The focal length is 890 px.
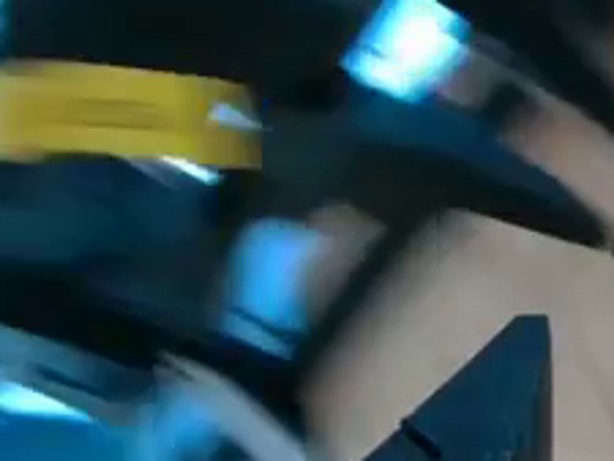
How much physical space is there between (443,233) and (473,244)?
0.136 feet

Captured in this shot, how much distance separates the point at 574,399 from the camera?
482mm

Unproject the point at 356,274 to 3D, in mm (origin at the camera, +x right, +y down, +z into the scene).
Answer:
(42, 35, 724)

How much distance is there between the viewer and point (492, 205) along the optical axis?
22.1 cm

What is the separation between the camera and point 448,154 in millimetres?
218

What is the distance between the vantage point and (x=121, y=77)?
16.0 cm

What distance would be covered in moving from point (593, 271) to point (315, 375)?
0.29 meters

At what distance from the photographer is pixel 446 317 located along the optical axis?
61.9 centimetres

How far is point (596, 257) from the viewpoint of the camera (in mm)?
511

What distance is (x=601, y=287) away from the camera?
1.630 ft

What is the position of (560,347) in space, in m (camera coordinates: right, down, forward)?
(0.149, 0.070, 0.508)

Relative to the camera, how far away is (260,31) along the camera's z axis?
0.555 ft

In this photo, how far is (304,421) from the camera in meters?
0.73

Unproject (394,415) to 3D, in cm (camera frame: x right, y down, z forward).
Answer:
(6.3, 12.9, 62.7)
